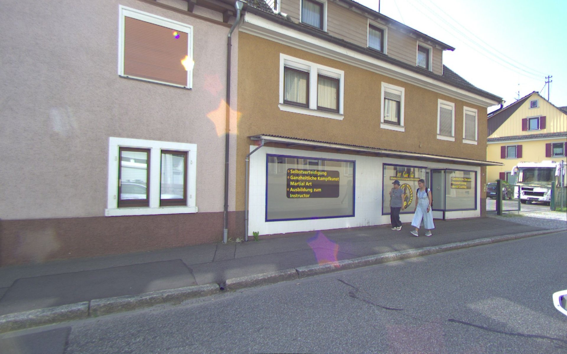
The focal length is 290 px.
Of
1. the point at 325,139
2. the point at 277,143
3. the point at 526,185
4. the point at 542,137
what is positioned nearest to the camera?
the point at 277,143

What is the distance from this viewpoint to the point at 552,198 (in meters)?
17.4

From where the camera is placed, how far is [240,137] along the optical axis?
7.29 m

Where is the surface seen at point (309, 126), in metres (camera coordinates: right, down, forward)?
(0.68, -1.46, 8.41)

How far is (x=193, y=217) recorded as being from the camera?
6634mm

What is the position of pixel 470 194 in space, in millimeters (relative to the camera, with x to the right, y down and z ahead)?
(8588, 705, 13496)

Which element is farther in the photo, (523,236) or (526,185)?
(526,185)

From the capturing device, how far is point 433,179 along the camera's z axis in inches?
484

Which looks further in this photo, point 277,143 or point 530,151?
point 530,151

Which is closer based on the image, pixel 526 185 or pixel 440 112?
pixel 440 112

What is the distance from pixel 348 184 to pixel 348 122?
1.90 m

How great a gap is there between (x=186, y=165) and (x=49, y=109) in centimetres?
261

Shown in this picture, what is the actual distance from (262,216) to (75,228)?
3985mm

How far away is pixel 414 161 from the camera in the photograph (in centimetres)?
1101

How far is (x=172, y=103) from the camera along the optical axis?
640 cm

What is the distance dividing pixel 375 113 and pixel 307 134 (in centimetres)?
299

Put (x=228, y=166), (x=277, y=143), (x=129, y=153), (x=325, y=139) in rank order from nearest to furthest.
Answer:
(x=129, y=153)
(x=228, y=166)
(x=277, y=143)
(x=325, y=139)

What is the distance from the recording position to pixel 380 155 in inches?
393

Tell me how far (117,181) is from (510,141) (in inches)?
1457

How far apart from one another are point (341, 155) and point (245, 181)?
10.9 ft

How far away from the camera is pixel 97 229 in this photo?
18.5 ft

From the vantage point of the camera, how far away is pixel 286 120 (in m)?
7.99

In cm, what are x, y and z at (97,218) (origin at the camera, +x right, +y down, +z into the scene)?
(-368, 73, 569)
